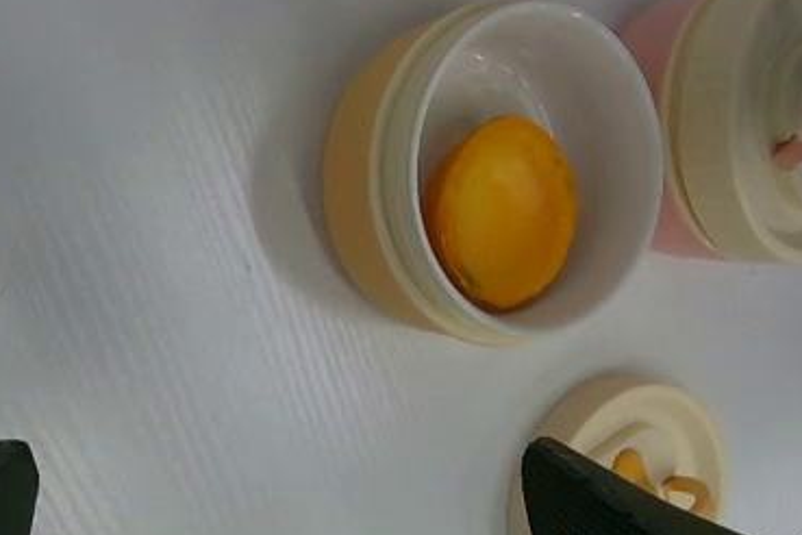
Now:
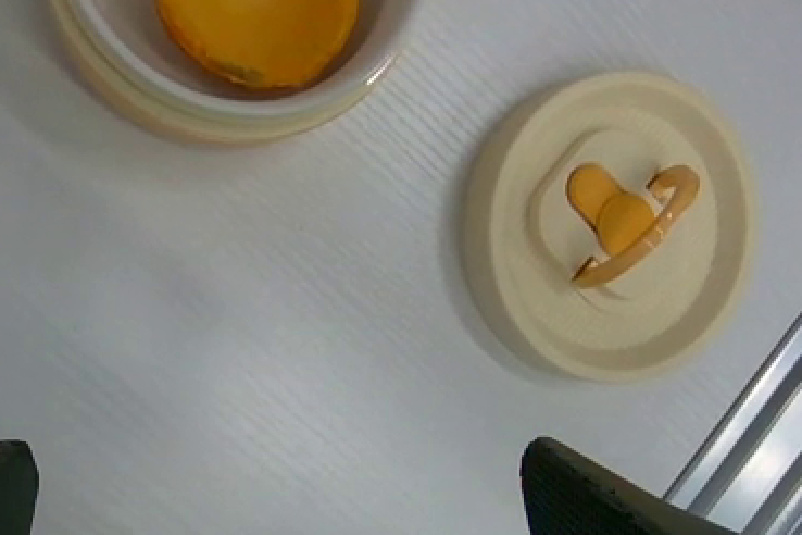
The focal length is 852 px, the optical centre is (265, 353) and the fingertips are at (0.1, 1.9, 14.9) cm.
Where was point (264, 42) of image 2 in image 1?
[485, 262]
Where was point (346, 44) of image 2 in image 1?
[538, 294]
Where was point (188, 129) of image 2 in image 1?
[406, 292]
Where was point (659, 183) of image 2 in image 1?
[671, 485]
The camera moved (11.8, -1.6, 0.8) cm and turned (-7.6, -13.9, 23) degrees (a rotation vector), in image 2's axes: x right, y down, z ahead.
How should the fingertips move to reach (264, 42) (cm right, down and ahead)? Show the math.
Same point in image 1: (485, 262)
Lens distortion: small
Without the rotation = (485, 262) rotated by (7.6, 13.9, -23) degrees = (644, -1)
Disparity in x = 644 - 264 = 380 px
Pixels from centre = 644 - 265 = 379 px
Depth = (focal length · move right - pixels from centre · move ahead) / disparity = (852 · 11.8 - 379 · 0.8) / 380 = (10053.6 - 303.2) / 380 = 9750.4 / 380 = 25.7 cm
Right of the camera = (x - centre x) · depth / focal length = (264 - 265) · 25.7 / 852 = 0.0 cm
Down from the camera = (y - centre y) · depth / focal length = (42 - 353) · 25.7 / 852 = -9.4 cm
From the fingertips = (right, down, depth) - fingertips = (0.0, -9.4, 25.7) - (0.1, 1.9, 14.9) = (-0.1, -11.3, 10.8) cm
Between the fingers? no
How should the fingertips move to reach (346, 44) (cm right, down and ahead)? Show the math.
Same point in image 1: (538, 294)
Lens distortion: small
Without the rotation = (538, 294) rotated by (7.6, 13.9, -23) degrees = (718, 5)
Disparity in x = 718 - 346 = 372 px
Pixels from centre = 718 - 265 = 453 px
Depth = (focal length · move right - pixels from centre · move ahead) / disparity = (852 · 11.8 - 453 · 0.8) / 372 = (10053.6 - 362.4) / 372 = 9691.2 / 372 = 26.1 cm
Right of the camera = (x - centre x) · depth / focal length = (346 - 265) · 26.1 / 852 = 2.5 cm
Down from the camera = (y - centre y) · depth / focal length = (44 - 353) · 26.1 / 852 = -9.5 cm
From the fingertips = (right, down, depth) - fingertips = (2.5, -9.5, 26.1) - (0.1, 1.9, 14.9) = (2.4, -11.4, 11.2) cm
Between the fingers? no
